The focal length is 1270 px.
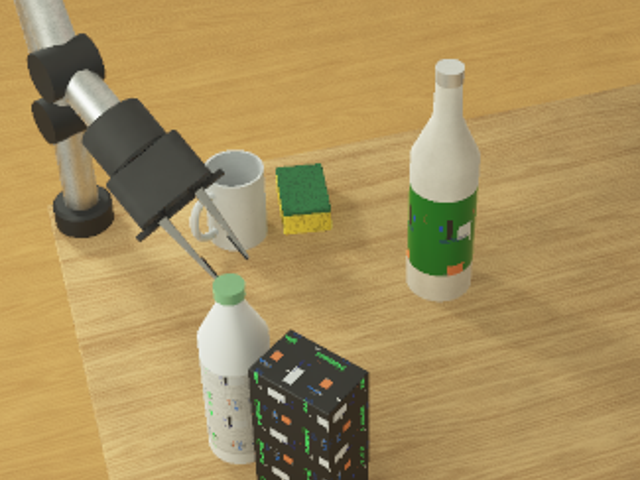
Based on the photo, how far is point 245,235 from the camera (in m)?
1.52

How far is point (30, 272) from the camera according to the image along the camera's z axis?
2853mm

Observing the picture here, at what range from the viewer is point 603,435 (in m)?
1.32

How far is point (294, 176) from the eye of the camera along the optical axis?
1.58 meters

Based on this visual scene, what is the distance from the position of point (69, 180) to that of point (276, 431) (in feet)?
1.59

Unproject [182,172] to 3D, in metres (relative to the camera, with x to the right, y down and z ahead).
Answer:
(-0.136, -0.067, 1.260)

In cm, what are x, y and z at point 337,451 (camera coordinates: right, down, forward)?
(1.6, 19.2, 116.5)

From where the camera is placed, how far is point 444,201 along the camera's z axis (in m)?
1.37

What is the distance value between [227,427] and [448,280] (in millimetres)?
328

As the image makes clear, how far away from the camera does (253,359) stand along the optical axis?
47.47 inches

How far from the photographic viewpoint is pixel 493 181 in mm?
1626

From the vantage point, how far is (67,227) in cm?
154.7

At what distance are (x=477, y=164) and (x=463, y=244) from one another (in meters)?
0.11

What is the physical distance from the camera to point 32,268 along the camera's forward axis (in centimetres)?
286.2

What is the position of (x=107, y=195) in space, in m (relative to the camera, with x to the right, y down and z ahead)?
(-0.261, -0.055, 1.566)
